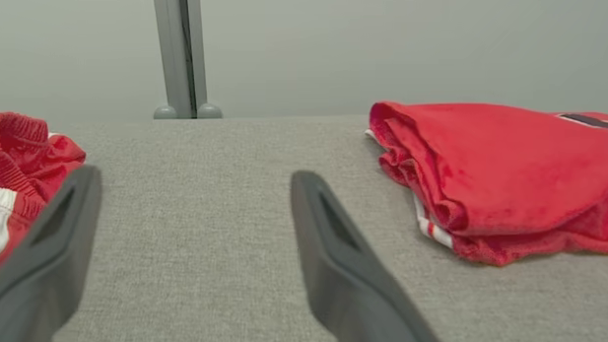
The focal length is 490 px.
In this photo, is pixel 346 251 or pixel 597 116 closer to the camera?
pixel 346 251

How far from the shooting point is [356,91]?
73.6 centimetres

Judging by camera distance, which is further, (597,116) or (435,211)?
(597,116)

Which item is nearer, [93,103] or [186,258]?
[186,258]

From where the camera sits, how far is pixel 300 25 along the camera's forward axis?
0.678 m

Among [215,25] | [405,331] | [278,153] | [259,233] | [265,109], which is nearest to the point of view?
[405,331]

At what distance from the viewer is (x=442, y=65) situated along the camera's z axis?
28.34 inches

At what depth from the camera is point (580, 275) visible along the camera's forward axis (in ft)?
0.959

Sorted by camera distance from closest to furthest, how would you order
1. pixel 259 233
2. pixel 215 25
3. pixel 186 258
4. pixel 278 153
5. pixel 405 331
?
pixel 405 331
pixel 186 258
pixel 259 233
pixel 278 153
pixel 215 25

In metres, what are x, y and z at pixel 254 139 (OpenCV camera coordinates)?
(-0.042, -0.028, 0.412)

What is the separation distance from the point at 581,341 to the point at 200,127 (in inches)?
12.27

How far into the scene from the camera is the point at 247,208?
12.67 inches

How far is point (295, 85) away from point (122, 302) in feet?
1.723

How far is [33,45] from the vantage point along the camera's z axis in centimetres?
65.6

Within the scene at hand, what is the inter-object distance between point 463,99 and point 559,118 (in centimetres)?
36.4

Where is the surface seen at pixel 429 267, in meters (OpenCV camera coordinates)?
(0.067, 0.053, 0.287)

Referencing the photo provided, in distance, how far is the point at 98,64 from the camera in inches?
26.78

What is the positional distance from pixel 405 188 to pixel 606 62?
1.731 feet

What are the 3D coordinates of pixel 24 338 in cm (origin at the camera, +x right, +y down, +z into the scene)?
(-3.9, 2.4, 6.2)

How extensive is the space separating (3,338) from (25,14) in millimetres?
720

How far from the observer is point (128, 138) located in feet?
1.347

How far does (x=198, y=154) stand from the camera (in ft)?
1.263

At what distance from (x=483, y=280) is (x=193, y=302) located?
0.156 meters
